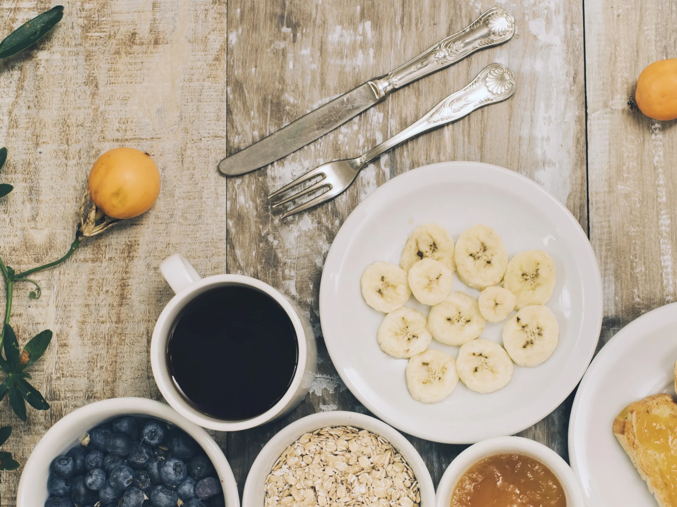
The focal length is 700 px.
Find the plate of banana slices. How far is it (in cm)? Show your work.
Pixel: (460, 302)
Edge pixels: (319, 295), (601, 310)
Apparent span = √((601 − 319)² + (310 − 295)²) = 282 px
True span ≈ 17.6 cm
Distance from the camera = focal length × true span / apparent span = 700 × 17.6 / 282 = 43.7 cm
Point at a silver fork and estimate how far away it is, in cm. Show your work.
Pixel: (438, 117)
Edge pixels: (270, 208), (512, 73)
Apparent span = √((512 − 270)² + (208 − 73)²) = 277 px
True span ≈ 17.9 cm
Distance from the camera = focal length × true span / apparent span = 700 × 17.9 / 277 = 45.2 cm
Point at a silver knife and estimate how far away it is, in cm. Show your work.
Pixel: (373, 92)
Edge pixels: (221, 172), (513, 15)
Apparent span = √((513 − 221)² + (172 − 15)²) = 332 px
True span ≈ 21.5 cm
Distance from the camera = focal length × true span / apparent span = 700 × 21.5 / 332 = 45.3 cm
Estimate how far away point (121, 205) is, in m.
0.43
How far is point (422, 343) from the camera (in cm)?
44.3
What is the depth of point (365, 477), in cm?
41.7
